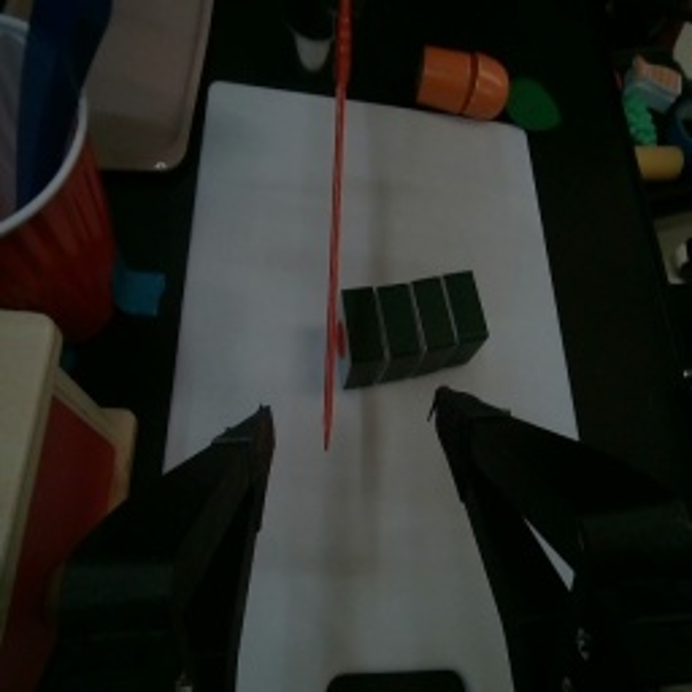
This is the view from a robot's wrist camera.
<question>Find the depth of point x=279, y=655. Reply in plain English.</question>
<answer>The camera is separated from point x=279, y=655 by 8.6 inches.</answer>
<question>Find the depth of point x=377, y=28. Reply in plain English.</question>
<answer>The camera is separated from point x=377, y=28 by 13.7 inches.</answer>
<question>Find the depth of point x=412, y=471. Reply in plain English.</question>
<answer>The camera is separated from point x=412, y=471 by 10.0 inches.</answer>
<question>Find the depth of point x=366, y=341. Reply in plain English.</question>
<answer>The camera is separated from point x=366, y=341 by 9.3 inches.</answer>
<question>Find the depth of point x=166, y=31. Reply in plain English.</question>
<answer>The camera is separated from point x=166, y=31 by 12.5 inches.</answer>
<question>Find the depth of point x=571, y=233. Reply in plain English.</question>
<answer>The camera is separated from point x=571, y=233 by 12.5 inches.</answer>
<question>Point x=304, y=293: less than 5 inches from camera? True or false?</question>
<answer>false</answer>
